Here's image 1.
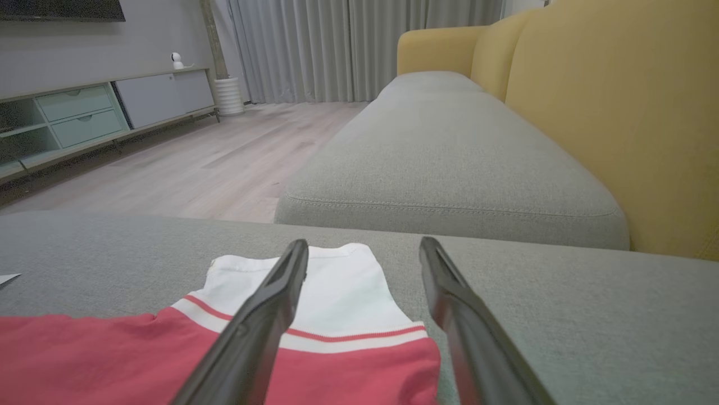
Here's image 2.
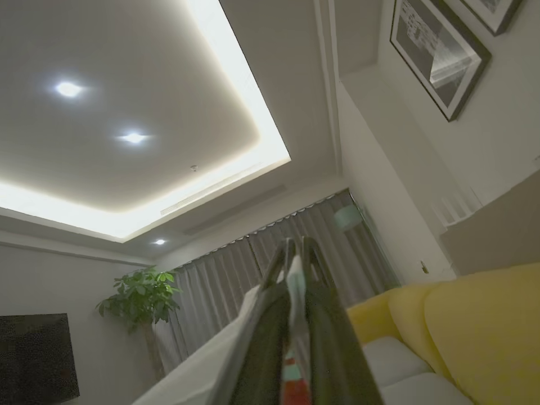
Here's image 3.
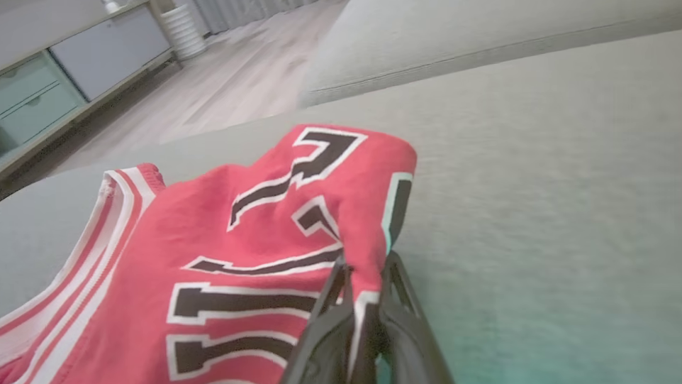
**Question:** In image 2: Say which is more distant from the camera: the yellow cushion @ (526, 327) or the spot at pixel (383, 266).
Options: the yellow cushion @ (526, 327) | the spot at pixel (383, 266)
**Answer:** the spot at pixel (383, 266)

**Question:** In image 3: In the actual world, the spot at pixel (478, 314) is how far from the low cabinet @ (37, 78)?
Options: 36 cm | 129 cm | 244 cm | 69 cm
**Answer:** 244 cm

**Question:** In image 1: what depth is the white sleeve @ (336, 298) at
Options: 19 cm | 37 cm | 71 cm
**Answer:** 19 cm

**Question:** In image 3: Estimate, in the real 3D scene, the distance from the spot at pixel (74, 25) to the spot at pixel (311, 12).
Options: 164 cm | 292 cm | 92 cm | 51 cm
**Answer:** 164 cm

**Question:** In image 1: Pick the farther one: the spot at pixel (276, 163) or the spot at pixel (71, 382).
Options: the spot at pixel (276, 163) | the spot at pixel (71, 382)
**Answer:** the spot at pixel (276, 163)

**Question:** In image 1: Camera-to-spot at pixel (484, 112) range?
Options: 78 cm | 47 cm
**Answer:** 78 cm

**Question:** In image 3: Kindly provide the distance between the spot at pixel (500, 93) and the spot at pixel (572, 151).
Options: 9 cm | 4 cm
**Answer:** 9 cm

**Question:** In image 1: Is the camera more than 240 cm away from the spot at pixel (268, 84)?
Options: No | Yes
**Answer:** Yes

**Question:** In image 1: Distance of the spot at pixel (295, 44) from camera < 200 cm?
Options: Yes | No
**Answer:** No

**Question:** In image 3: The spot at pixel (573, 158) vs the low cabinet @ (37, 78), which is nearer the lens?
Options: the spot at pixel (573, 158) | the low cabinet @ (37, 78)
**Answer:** the spot at pixel (573, 158)

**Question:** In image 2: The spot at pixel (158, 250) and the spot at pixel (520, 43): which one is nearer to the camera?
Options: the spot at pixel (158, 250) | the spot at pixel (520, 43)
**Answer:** the spot at pixel (520, 43)

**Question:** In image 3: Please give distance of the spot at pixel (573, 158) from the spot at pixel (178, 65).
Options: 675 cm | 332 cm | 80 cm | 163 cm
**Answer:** 332 cm

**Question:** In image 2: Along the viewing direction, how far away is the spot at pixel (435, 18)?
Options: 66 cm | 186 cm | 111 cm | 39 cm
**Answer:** 111 cm

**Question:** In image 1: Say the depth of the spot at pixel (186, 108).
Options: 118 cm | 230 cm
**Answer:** 230 cm

